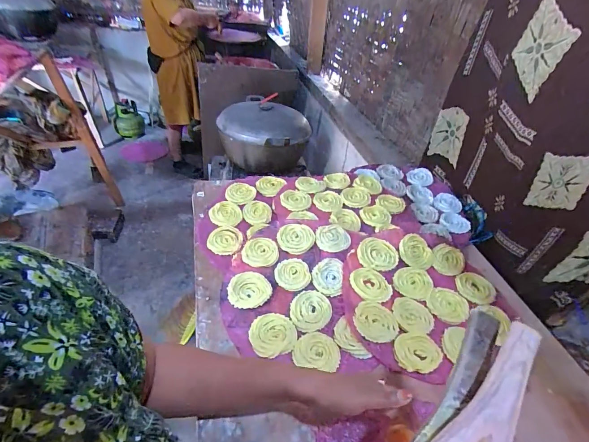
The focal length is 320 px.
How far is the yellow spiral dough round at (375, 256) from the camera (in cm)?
67.6
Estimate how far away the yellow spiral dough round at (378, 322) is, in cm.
56.7
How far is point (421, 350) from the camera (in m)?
0.536
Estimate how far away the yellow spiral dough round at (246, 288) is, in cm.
59.4
